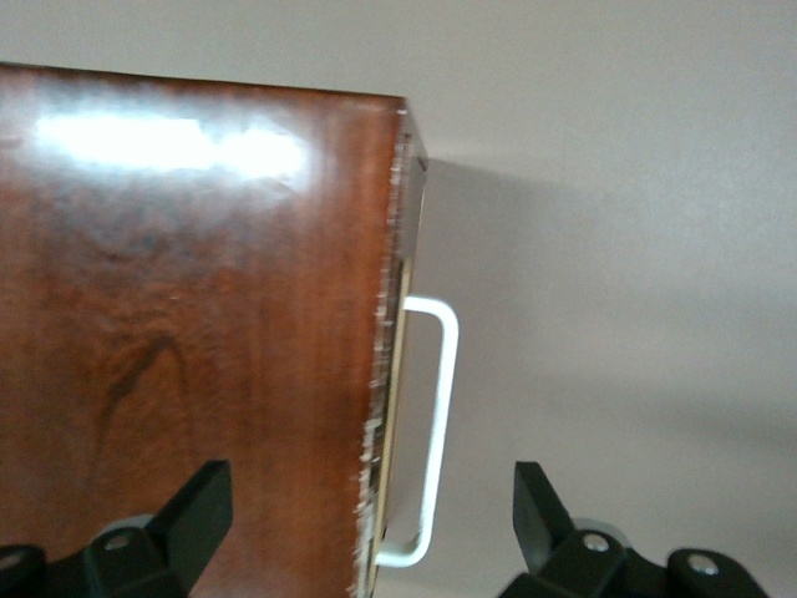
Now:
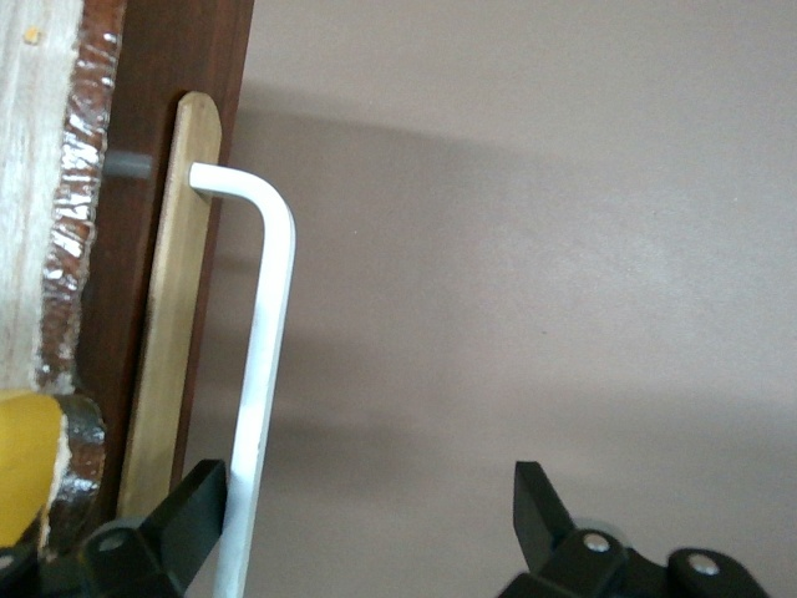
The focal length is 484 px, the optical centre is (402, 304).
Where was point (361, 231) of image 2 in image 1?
[598, 284]
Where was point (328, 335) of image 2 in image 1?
[571, 356]
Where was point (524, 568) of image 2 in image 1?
on the gripper
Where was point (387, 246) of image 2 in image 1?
[616, 295]
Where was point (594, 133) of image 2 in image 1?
[778, 210]
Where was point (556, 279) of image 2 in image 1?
[738, 317]
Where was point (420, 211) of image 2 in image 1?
[641, 270]
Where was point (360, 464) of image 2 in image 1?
[591, 439]
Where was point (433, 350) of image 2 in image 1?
[646, 365]
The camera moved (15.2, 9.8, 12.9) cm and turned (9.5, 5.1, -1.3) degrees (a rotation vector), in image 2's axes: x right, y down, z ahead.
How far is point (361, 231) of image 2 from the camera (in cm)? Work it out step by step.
In image 1: (598, 284)
Lens distortion: small
Corrected for the turn = (598, 284) rotated by (-9.5, -5.1, 1.3) degrees = (550, 368)
Parallax in x = 550 - 361 = 189 px
Pixels from centre = 550 - 402 = 148 px
Depth = (focal length * move right - pixels from centre * move ahead) / parallax = (484 * 15.2 - 148 * 12.9) / 189 = (7356.8 - 1909.2) / 189 = 5447.6 / 189 = 28.8 cm
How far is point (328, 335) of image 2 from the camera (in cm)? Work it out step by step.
In image 1: (571, 356)
Lens distortion: small
Corrected for the turn = (571, 356) rotated by (-9.5, -5.1, 1.3) degrees = (526, 440)
Parallax in x = 526 - 328 = 198 px
Pixels from centre = 526 - 402 = 124 px
Depth = (focal length * move right - pixels from centre * move ahead) / parallax = (484 * 15.2 - 124 * 12.9) / 198 = (7356.8 - 1599.6) / 198 = 5757.2 / 198 = 29.1 cm
